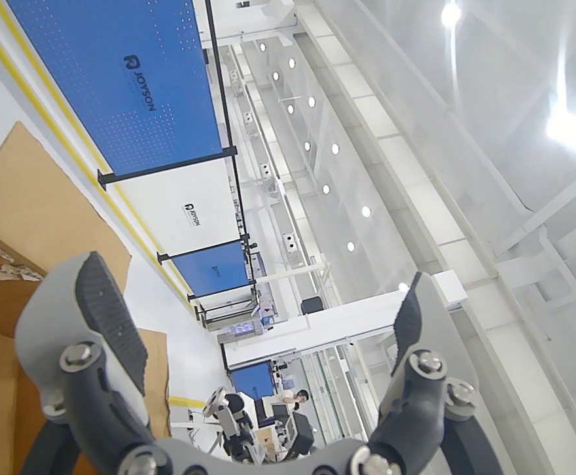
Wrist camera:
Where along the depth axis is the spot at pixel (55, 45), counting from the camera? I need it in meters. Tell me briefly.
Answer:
Looks like 1.65 m.
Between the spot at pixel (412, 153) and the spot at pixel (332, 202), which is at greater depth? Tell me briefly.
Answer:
The spot at pixel (332, 202), it's more distant.
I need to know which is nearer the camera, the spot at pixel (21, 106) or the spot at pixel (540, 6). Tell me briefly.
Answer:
The spot at pixel (21, 106) sits closer.
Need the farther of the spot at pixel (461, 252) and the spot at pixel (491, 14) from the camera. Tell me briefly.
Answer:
The spot at pixel (461, 252) is the more distant one.
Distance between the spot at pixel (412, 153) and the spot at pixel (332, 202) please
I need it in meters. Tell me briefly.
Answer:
Close to 2.12 m.
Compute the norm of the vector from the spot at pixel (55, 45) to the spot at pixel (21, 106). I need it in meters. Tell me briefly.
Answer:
roughly 0.40 m
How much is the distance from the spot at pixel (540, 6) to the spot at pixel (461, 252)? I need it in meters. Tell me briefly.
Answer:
Looks like 3.39 m.
